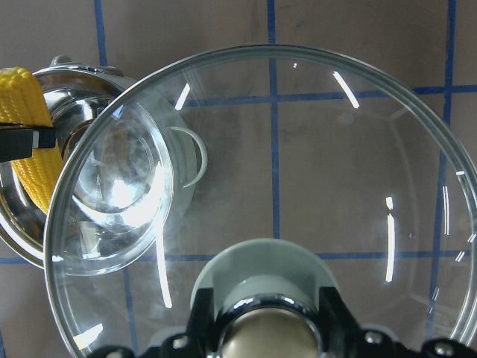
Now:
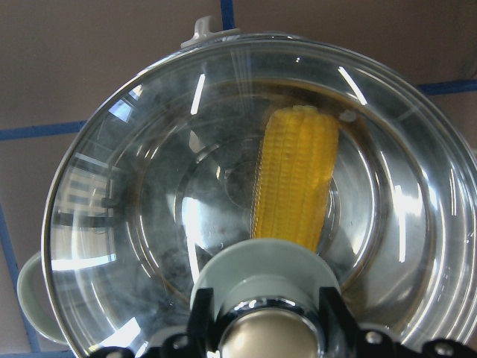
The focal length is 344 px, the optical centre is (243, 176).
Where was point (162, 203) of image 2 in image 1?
hidden
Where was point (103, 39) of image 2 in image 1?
[32, 63]
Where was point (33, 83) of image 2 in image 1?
out of view
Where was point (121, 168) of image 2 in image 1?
hidden
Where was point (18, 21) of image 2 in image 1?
out of view
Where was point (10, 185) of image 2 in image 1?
out of view
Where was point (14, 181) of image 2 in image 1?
out of view
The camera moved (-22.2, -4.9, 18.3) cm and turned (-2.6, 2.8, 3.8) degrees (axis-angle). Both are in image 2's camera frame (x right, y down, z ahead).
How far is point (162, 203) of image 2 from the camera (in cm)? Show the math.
Same point in image 1: hidden, so can't triangulate
Estimated depth ≈ 27.1 cm
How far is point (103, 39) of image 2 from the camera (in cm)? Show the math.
Same point in image 1: (32, 63)
Lens distortion: small
With the camera's turn undone = (32, 63) rotated by (2.6, -2.8, -3.8) degrees = (-3, 57)
Shift in x = -3 − 103 = -106 px
Pixels from centre = -3 − 243 = -246 px
Depth = (focal length × move right − pixels from centre × move ahead) ÷ shift = (344 × (-22.2) − (-246) × 18.3) ÷ (-106) = (-7636.8 − (-4501.8)) ÷ (-106) = -3135 ÷ (-106) = 29.6 cm
